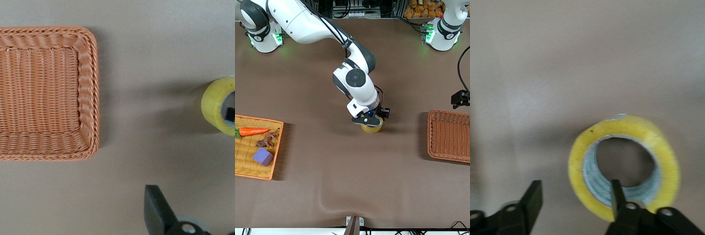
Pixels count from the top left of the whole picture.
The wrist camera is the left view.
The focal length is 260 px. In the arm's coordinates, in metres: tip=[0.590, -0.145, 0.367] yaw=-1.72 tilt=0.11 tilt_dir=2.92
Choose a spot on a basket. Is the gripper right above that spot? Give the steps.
Basket: at (93, 99)
Spot straight below the gripper: (81, 98)
Gap right in the image ~ 0.022 m
Gap up in the image ~ 0.005 m
Image right, in the arm's axes = (cos(yaw), sin(yaw)) = (cos(-1.72), sin(-1.72)) = (-0.149, -0.989)
Image up, in the arm's axes = (-sin(yaw), cos(yaw)) = (0.989, -0.149)
Move = gap right * image right + gap up * image up = 0.022 * (-0.149, -0.989) + 0.005 * (0.989, -0.149) = (0.002, -0.023) m
Goal = tip + move = (0.590, -0.145) + (0.002, -0.023) = (0.592, -0.168) m
Length of the move = sqrt(0.002**2 + (-0.023)**2) = 0.023 m
Lined up (within 0.02 m)? 0.023 >= 0.02, so no
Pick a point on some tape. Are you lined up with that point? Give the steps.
Tape: at (216, 102)
Spot straight below the gripper: (81, 98)
Gap right in the image ~ 0.250 m
Gap up in the image ~ -0.005 m
Image right, in the arm's axes = (cos(yaw), sin(yaw)) = (cos(-1.72), sin(-1.72)) = (-0.149, -0.989)
Image up, in the arm's axes = (-sin(yaw), cos(yaw)) = (0.989, -0.149)
Move = gap right * image right + gap up * image up = 0.250 * (-0.149, -0.989) + (-0.005) * (0.989, -0.149) = (-0.042, -0.247) m
Goal = tip + move = (0.590, -0.145) + (-0.042, -0.247) = (0.548, -0.392) m
Length of the move = sqrt((-0.042)**2 + (-0.247)**2) = 0.251 m
Lined up (within 0.02 m)? 0.251 >= 0.02, so no
